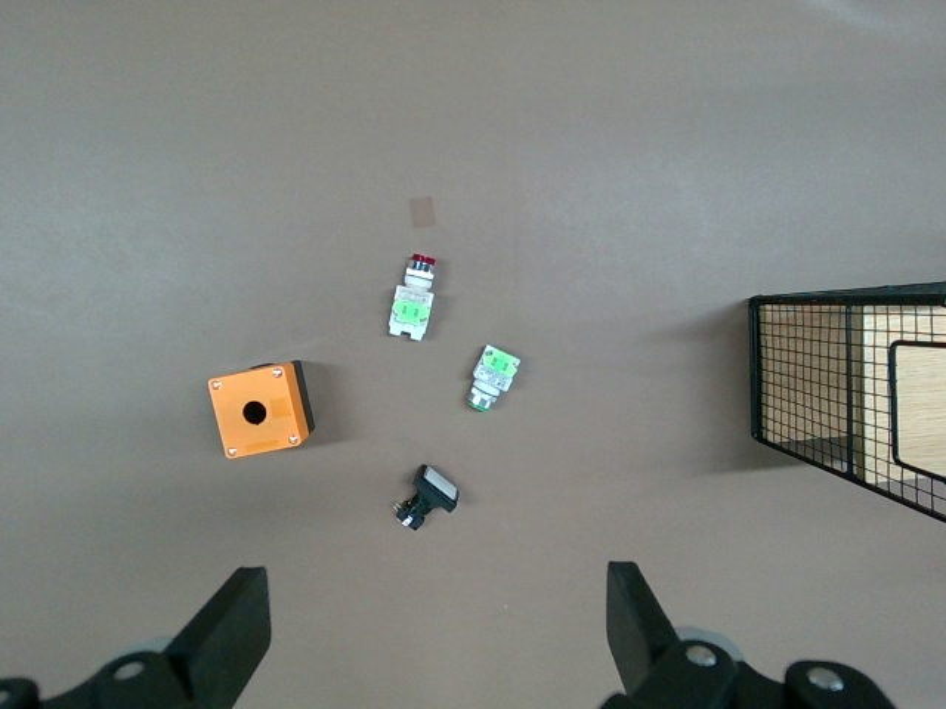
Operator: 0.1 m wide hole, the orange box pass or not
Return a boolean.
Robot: true
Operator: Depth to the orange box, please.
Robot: about 0.529 m
